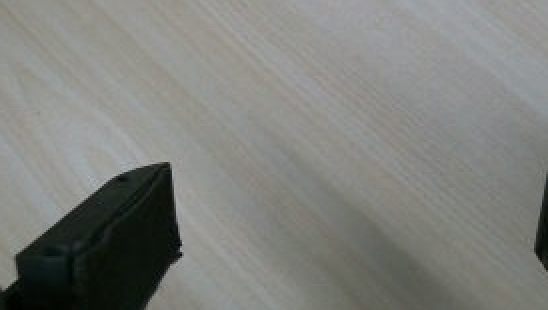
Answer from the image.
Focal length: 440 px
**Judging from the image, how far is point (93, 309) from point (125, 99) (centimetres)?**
12.7

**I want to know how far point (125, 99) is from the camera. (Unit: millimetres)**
181

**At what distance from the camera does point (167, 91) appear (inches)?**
7.0

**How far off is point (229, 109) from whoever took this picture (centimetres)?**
17.1

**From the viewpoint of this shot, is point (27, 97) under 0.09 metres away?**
No.

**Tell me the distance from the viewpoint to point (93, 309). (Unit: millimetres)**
68

